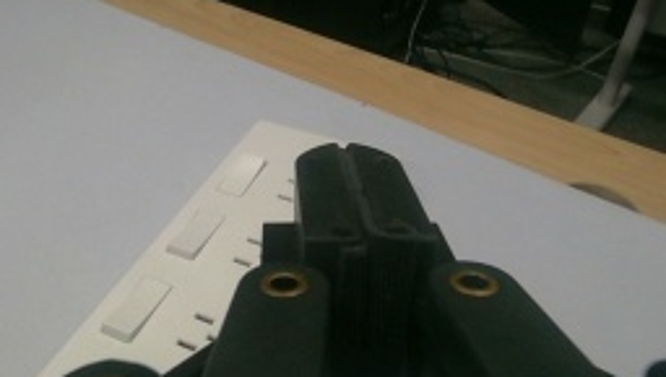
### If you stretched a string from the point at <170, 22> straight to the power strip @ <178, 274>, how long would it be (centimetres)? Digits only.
35.8

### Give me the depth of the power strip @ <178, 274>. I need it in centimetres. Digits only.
23.3

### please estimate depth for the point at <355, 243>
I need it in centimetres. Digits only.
7.9

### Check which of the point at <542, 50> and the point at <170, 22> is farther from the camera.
point at <542, 50>

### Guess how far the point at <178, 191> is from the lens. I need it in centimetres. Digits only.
30.9

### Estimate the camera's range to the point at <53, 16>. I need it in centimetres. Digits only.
47.1

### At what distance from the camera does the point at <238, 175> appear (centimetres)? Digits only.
28.3

